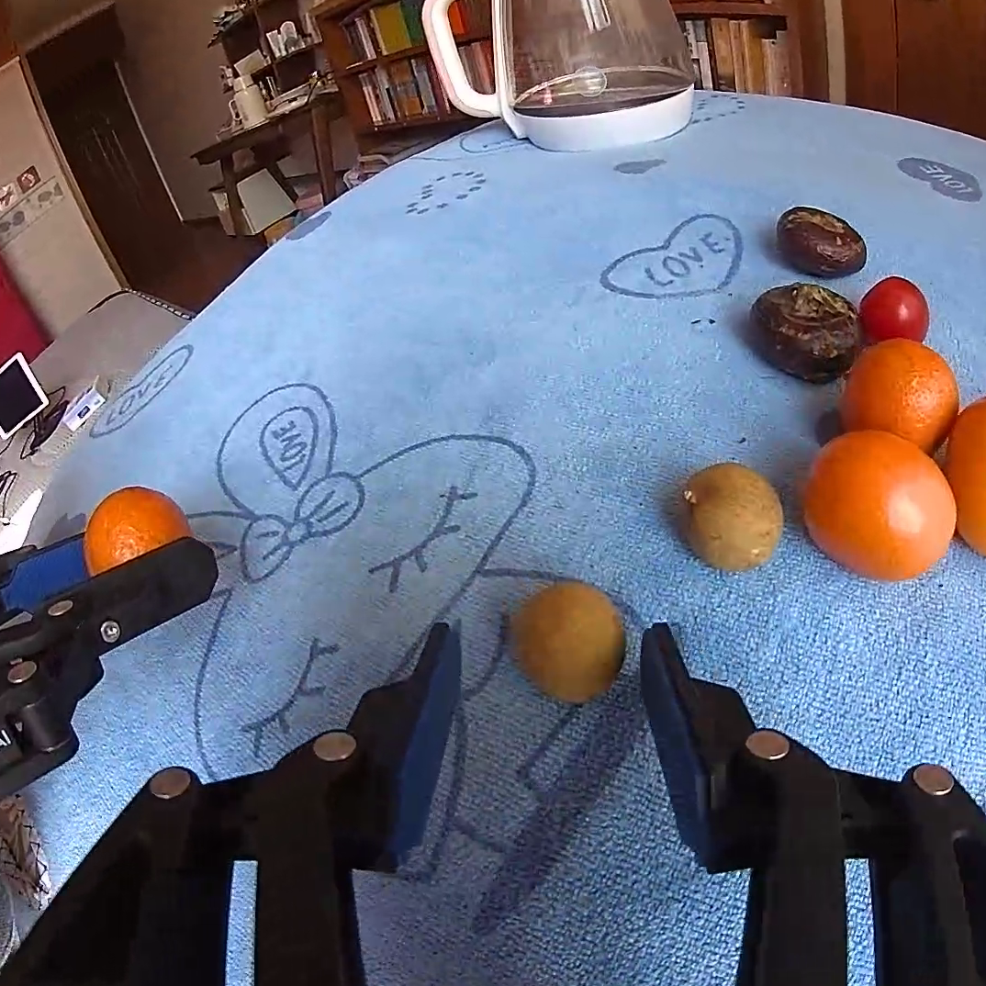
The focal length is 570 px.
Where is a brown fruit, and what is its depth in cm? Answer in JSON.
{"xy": [568, 642], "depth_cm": 12.2}
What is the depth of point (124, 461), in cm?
22.7
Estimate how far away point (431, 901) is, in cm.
10.2
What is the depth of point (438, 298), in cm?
25.6
